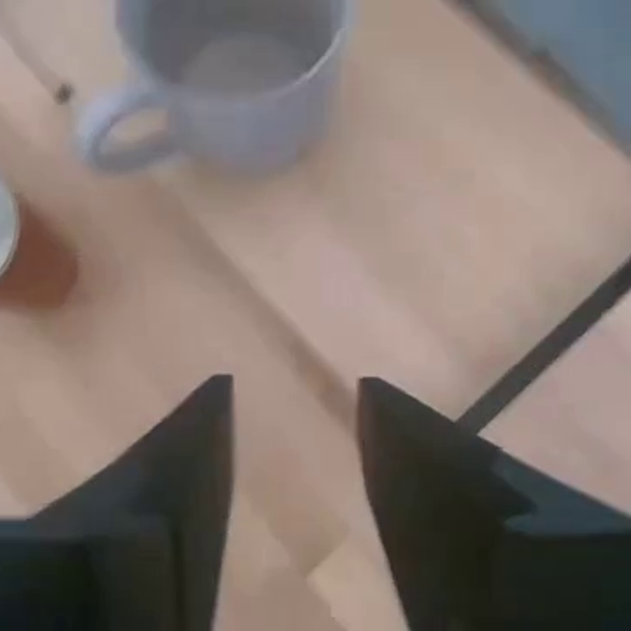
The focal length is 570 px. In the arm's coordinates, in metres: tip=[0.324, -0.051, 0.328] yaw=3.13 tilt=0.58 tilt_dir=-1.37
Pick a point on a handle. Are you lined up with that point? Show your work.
Handle: pixel (123, 158)
Going straight down, the gripper lands at: (325, 426)
Offset right in the picture ≈ -0.087 m
Offset up in the picture ≈ 0.119 m
Picture right, in the arm's axes = (cos(yaw), sin(yaw)) = (cos(3.13), sin(3.13)) = (-1.000, 0.012)
Picture up, in the arm's axes = (-sin(yaw), cos(yaw)) = (-0.012, -1.000)
Move = offset right · picture right + offset up · picture up = -0.087 · (-1.000, 0.012) + 0.119 · (-0.012, -1.000) = (0.086, -0.120) m
Goal = tip + move = (0.324, -0.051) + (0.086, -0.120) = (0.410, -0.171) m
Length of the move = √(0.086² + (-0.120)²) = 0.148 m
Lined up (within 0.02 m)? 0.148 ≥ 0.02, so no
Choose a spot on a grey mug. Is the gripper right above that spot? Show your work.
Grey mug: pixel (233, 58)
Going straight down, the gripper lands at: (325, 426)
Offset right in the picture ≈ -0.043 m
Offset up in the picture ≈ 0.199 m
Picture right, in the arm's axes = (cos(yaw), sin(yaw)) = (cos(3.13), sin(3.13)) = (-1.000, 0.012)
Picture up, in the arm's axes = (-sin(yaw), cos(yaw)) = (-0.012, -1.000)
Move = offset right · picture right + offset up · picture up = -0.043 · (-1.000, 0.012) + 0.199 · (-0.012, -1.000) = (0.041, -0.200) m
Goal = tip + move = (0.324, -0.051) + (0.041, -0.200) = (0.365, -0.251) m
Length of the move = √(0.041² + (-0.200)²) = 0.204 m
Lined up (within 0.02 m)? 0.204 ≥ 0.02, so no
